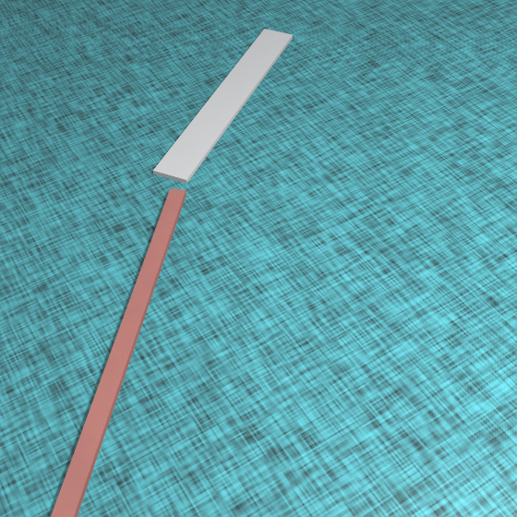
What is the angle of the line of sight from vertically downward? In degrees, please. roughly 42 degrees
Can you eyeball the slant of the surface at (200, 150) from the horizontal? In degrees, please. roughly 1 degree
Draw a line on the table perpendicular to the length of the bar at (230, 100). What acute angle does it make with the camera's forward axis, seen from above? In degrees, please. roughly 67 degrees
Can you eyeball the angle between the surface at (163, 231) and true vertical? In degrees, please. roughly 90 degrees
